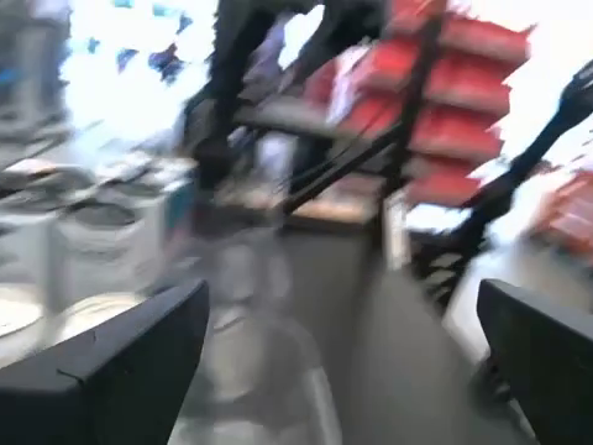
Which is the more faraway one, the point at x=482, y=309 or the point at x=146, y=412?
That would be the point at x=482, y=309.
Tell me how far into the scene the point at x=544, y=207 sits, measured from the camera.
Its depth is about 3481 mm.
what is distance of the point at x=94, y=303 to the camera
I'd estimate 269 mm.
distance from camera to the point at x=100, y=27?
Close to 3584 mm.
So which is further, the point at x=389, y=244 or the point at x=120, y=387?
The point at x=389, y=244 is more distant.
Can you measure the point at x=146, y=412 to the point at x=389, y=244?
roughly 719 mm
How far do you reckon the point at x=120, y=387 is from the point at x=482, y=309?
roughly 87 mm
